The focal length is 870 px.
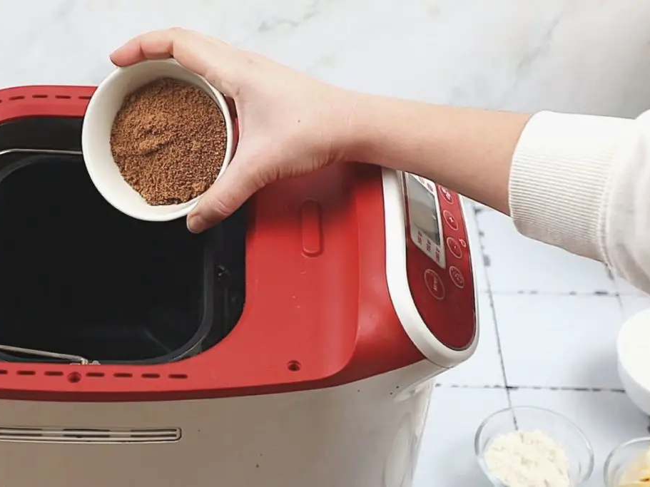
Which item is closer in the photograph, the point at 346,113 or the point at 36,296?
the point at 346,113

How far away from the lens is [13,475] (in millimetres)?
575

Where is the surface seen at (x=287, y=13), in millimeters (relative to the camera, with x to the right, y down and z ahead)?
(-42, -256, 972)

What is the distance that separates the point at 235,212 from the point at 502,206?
0.67 ft

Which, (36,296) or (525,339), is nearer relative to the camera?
(36,296)

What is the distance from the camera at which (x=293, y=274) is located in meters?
0.57

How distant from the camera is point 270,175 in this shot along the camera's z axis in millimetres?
584

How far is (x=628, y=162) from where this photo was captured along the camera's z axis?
51 cm

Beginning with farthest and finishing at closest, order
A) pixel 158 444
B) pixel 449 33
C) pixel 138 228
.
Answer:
pixel 449 33, pixel 138 228, pixel 158 444

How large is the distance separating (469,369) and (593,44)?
44 cm

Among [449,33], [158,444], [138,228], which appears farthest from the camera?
[449,33]

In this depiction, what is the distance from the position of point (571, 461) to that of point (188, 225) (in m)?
0.62

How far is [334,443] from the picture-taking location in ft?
1.91

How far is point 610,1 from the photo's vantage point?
1043mm

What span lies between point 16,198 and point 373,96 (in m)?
0.29

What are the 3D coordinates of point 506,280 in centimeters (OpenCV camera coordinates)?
(25, 5, 119)

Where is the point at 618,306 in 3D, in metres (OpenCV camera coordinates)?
(0.40, 0.08, 1.18)

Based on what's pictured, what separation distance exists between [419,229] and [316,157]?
0.09 meters

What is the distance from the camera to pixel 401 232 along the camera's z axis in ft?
1.86

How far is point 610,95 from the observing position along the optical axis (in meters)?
1.16

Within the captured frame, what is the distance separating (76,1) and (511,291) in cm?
66

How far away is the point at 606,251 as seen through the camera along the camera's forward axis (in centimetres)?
53
